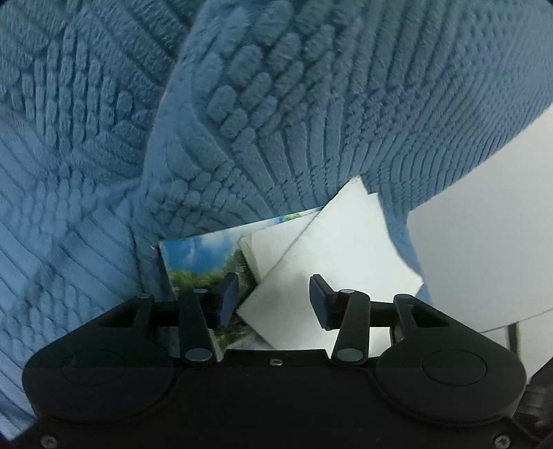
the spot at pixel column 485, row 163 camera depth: 30.1 centimeters
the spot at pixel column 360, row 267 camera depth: 21.3 centimeters
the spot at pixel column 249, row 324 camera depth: 14.3 centimeters
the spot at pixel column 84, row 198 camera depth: 11.1 centimeters
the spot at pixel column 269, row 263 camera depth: 16.5 centimeters
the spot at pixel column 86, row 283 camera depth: 10.0 centimeters
